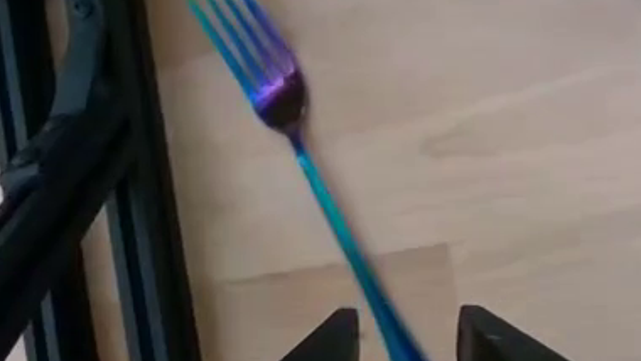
1. Estimate the distance between the camera and the spot at (415, 260). Report lengths in centimetres. Say it as you would aloud.
twenty centimetres
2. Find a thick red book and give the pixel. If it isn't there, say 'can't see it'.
can't see it
3. Depth to the black frame rail at pixel (144, 213), please. Report lengths in centimetres. Say it as you would aloud. If it isn't there, say 'can't see it'.
twenty-two centimetres
4. What's the as-the-crow-flies distance from the blue-handled fork at pixel (336, 228) to the spot at (169, 201), in centimetres? Say it as you would aloud. If it isn't there, say 'can't see it'.
seven centimetres
5. Work out how far the spot at (621, 85) is from the camera's viewpoint. Report lengths in centimetres. Say it as you would aloud.
eighteen centimetres
